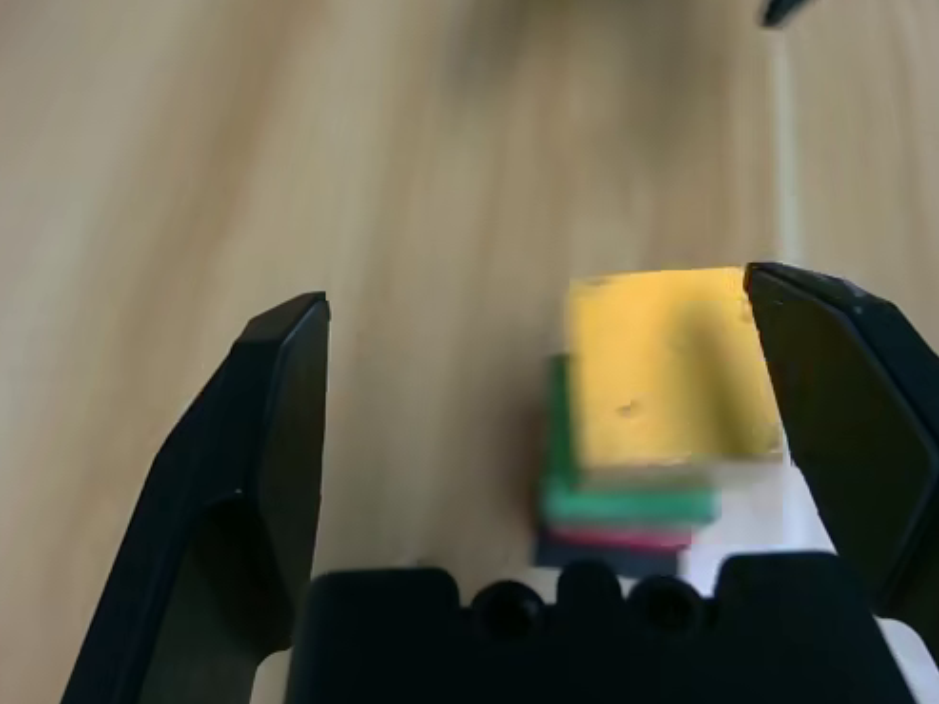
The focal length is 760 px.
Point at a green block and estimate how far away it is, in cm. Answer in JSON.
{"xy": [568, 503], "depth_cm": 18.5}
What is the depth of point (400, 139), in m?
0.323
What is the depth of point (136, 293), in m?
0.306
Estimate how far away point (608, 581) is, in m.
0.062
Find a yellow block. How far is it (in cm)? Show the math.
Position in the image: (669, 389)
Edge pixels: (657, 272), (681, 465)
Span in pixels = √((681 - 657)² + (465 - 272)²) = 194 px
Real span ≈ 4.6 cm
Distance = focal length × real span / span in pixels = 760 × 4.6 / 194 = 18.0 cm
